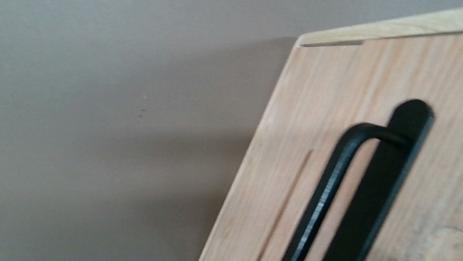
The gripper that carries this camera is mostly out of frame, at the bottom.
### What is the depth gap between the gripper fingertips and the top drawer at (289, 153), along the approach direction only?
About 16.5 cm, forward only.

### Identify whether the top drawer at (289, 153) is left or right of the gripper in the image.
right

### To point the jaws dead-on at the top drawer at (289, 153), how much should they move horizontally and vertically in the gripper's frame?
Shift 7.8 cm to the right and 2.0 cm up.

